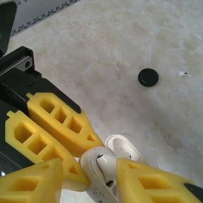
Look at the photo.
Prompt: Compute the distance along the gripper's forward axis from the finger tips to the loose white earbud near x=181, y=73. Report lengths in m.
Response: Close to 0.333m.

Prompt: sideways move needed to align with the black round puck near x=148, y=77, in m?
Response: Probably 0.146m right.

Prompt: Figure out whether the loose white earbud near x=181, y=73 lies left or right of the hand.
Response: It's right for the loose white earbud near x=181, y=73.

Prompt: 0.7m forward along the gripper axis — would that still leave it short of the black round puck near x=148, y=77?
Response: No

